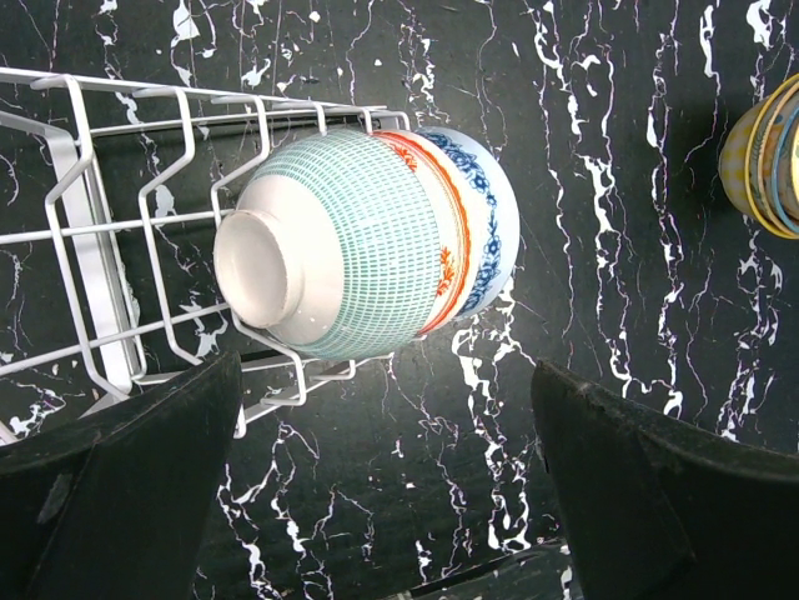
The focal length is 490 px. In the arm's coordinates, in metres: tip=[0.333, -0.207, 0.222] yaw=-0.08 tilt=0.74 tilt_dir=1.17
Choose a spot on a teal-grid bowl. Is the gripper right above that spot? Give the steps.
Teal-grid bowl: pixel (372, 196)
Spot straight below the gripper: (349, 326)
Offset right in the picture ≈ 0.010 m
Offset up in the picture ≈ 0.053 m
Picture right, in the arm's axes = (cos(yaw), sin(yaw)) = (cos(-0.08), sin(-0.08)) = (0.997, -0.080)
Picture up, in the arm's axes = (-sin(yaw), cos(yaw)) = (0.080, 0.997)
Move = offset right × picture right + offset up × picture up = 0.010 × (0.997, -0.080) + 0.053 × (0.080, 0.997) = (0.014, 0.052) m
New position = tip + move = (0.333, -0.207) + (0.014, 0.052) = (0.347, -0.155) m
Distance to move = √(0.014² + 0.052²) = 0.054 m
Lined up (within 0.02 m)? 0.054 ≥ 0.02, so no
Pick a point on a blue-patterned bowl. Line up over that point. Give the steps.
Blue-patterned bowl: pixel (481, 169)
Spot straight below the gripper: (349, 326)
Offset right in the picture ≈ 0.078 m
Offset up in the picture ≈ 0.069 m
Picture right, in the arm's axes = (cos(yaw), sin(yaw)) = (cos(-0.08), sin(-0.08)) = (0.997, -0.080)
Picture up, in the arm's axes = (-sin(yaw), cos(yaw)) = (0.080, 0.997)
Move = offset right × picture right + offset up × picture up = 0.078 × (0.997, -0.080) + 0.069 × (0.080, 0.997) = (0.083, 0.063) m
New position = tip + move = (0.333, -0.207) + (0.083, 0.063) = (0.416, -0.144) m
Distance to move = √(0.083² + 0.063²) = 0.104 m
Lined up before the move (within 0.02 m)? 0.104 ≥ 0.02, so no
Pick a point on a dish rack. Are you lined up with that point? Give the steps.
Dish rack: pixel (101, 265)
Spot straight below the gripper: (349, 326)
Offset right in the picture ≈ -0.126 m
Offset up in the picture ≈ 0.017 m
Picture right, in the arm's axes = (cos(yaw), sin(yaw)) = (cos(-0.08), sin(-0.08)) = (0.997, -0.080)
Picture up, in the arm's axes = (-sin(yaw), cos(yaw)) = (0.080, 0.997)
Move = offset right × picture right + offset up × picture up = -0.126 × (0.997, -0.080) + 0.017 × (0.080, 0.997) = (-0.124, 0.027) m
New position = tip + move = (0.333, -0.207) + (-0.124, 0.027) = (0.209, -0.180) m
Distance to move = √((-0.124)² + 0.027²) = 0.127 m
Lined up (within 0.02 m)? 0.127 ≥ 0.02, so no
